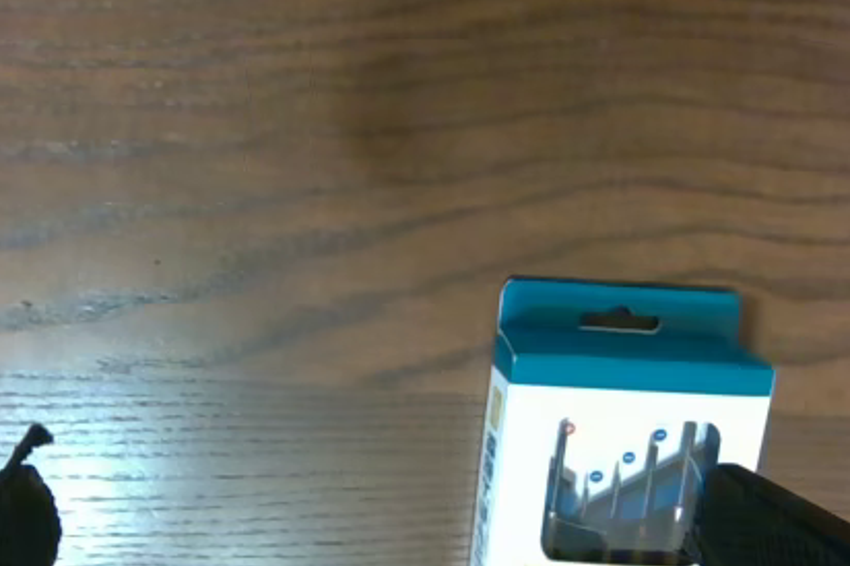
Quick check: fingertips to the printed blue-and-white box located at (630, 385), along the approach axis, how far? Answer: That'd be 84 mm.
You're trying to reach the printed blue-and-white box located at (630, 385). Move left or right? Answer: Right!
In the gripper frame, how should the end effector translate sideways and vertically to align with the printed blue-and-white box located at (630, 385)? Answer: You'd move 72 mm right and 33 mm down.
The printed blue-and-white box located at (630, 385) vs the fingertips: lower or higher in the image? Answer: The printed blue-and-white box located at (630, 385) is higher in the image.
